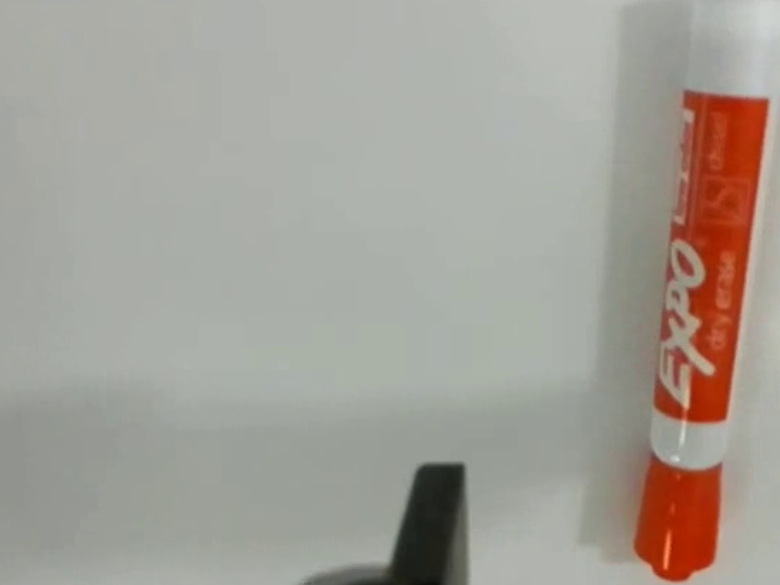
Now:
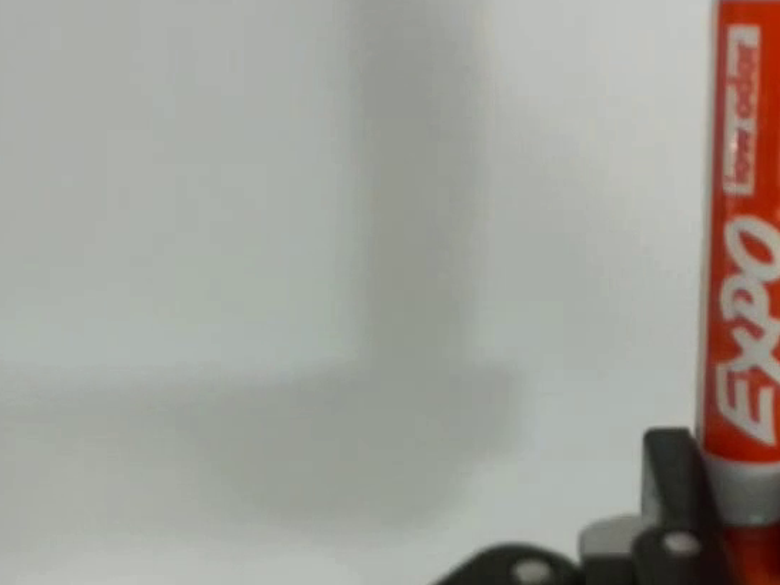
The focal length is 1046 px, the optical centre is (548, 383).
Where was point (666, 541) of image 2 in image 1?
on the gripper
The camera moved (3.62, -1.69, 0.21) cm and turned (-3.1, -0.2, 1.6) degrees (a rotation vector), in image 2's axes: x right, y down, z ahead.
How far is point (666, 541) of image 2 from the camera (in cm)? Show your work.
In image 1: it moves with the camera, so can't triangulate
Estimated depth: about 12.7 cm
